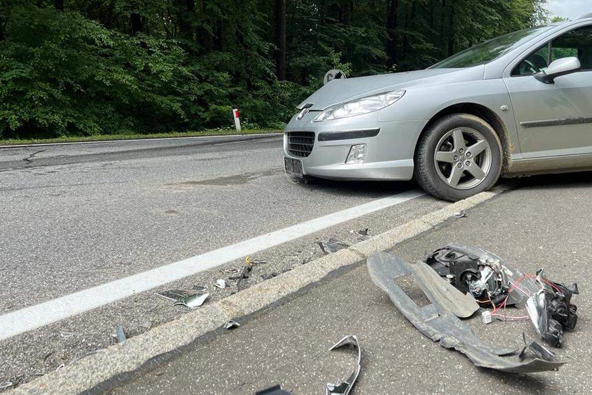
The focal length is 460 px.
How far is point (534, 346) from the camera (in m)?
1.528
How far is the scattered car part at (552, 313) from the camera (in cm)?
183.0
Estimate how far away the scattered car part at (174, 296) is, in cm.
215.8
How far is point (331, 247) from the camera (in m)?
2.873
